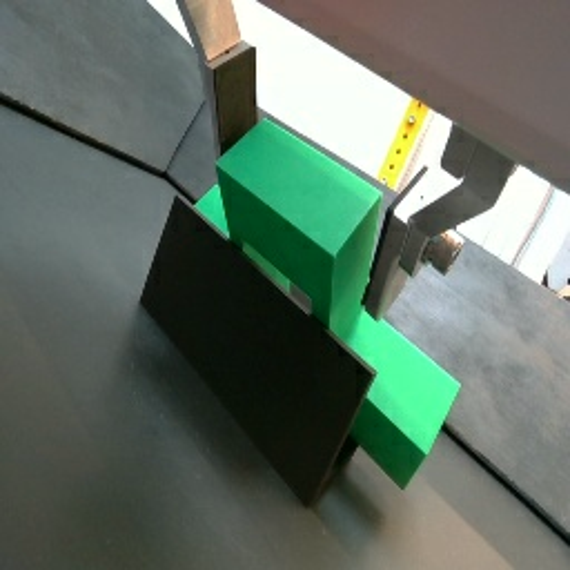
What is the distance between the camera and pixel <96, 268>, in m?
Roughly 0.191 meters from the viewpoint.
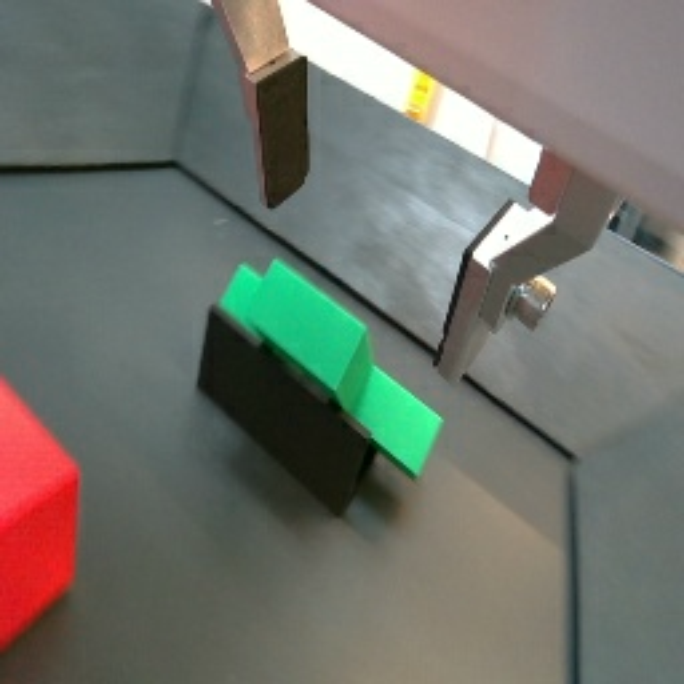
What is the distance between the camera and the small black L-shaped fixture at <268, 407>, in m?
Roughly 0.262 meters from the viewpoint.
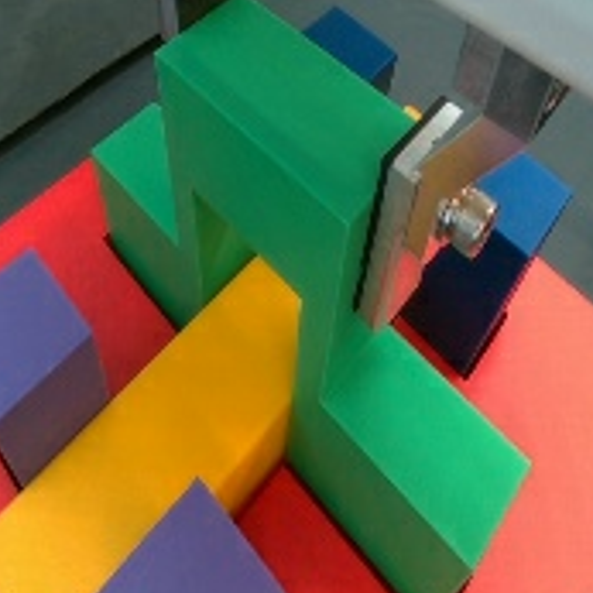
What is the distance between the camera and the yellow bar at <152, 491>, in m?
Roughly 0.143 meters from the viewpoint.
